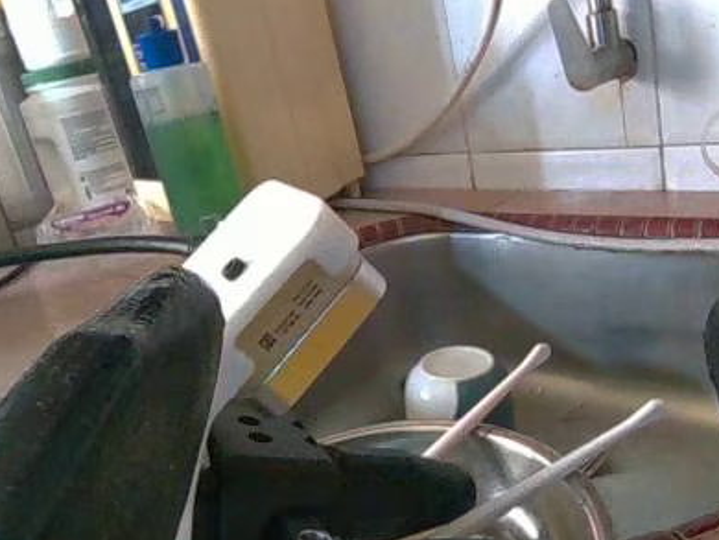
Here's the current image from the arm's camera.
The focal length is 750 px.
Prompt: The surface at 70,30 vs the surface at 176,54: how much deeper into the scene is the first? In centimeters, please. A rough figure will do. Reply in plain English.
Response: I'd say 27 cm.

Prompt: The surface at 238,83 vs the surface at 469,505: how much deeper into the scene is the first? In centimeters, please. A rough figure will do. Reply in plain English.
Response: I'd say 41 cm.

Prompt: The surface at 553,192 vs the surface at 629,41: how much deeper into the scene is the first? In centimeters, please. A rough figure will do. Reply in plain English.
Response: I'd say 9 cm.

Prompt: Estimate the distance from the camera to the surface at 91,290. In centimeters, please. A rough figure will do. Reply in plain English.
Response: About 68 cm.

